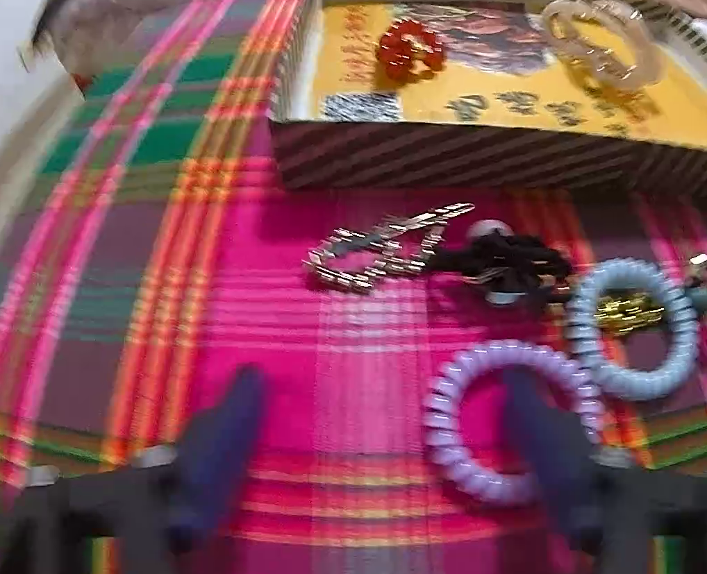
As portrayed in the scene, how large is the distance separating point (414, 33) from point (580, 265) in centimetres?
15.8

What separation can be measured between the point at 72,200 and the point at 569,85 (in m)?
0.282

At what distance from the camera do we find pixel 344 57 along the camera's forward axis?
0.230m

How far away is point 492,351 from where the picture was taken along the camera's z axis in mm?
125

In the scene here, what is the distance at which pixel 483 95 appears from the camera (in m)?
0.202

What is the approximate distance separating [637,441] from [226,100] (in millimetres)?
248

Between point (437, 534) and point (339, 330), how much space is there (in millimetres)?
70

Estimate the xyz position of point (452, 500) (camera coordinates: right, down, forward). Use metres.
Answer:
(0.027, 0.060, 0.107)

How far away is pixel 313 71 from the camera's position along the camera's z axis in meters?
0.221

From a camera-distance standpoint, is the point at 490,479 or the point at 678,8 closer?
the point at 490,479

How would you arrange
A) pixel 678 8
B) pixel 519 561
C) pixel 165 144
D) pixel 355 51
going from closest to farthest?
pixel 519 561, pixel 165 144, pixel 355 51, pixel 678 8

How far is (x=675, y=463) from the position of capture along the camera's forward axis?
10.3cm

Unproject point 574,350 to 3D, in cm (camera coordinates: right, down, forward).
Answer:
(7.0, 2.1, 12.2)

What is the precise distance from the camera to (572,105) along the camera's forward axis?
0.198 meters

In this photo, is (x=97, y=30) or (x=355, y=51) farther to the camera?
(x=97, y=30)

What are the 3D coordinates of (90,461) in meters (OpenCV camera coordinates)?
(-0.088, 0.059, 0.113)

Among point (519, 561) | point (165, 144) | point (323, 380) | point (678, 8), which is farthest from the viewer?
point (678, 8)

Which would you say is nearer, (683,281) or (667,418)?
(667,418)

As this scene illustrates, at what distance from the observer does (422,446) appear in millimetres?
116

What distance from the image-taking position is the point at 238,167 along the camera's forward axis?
0.183 meters

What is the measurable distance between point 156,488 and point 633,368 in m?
0.145

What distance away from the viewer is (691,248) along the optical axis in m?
0.149

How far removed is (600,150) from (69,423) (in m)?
0.225
